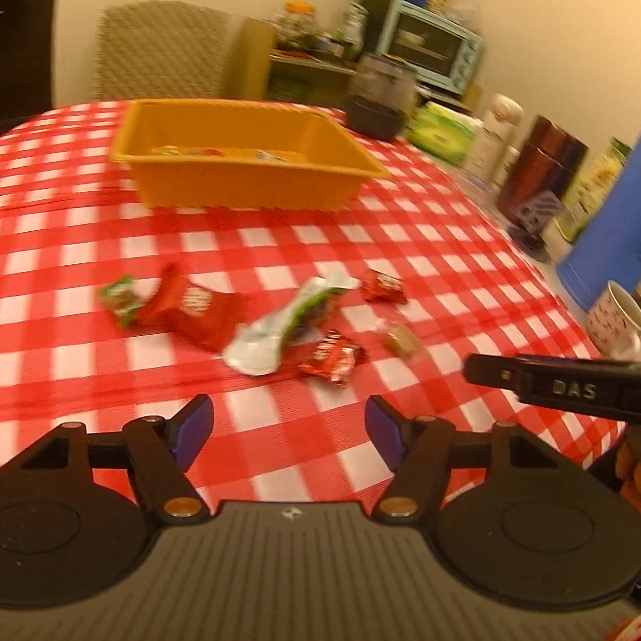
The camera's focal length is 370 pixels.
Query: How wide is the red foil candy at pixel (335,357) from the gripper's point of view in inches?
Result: 1.2
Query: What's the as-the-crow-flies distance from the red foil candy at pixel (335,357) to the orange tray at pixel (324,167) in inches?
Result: 7.1
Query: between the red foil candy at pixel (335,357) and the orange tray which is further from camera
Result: orange tray
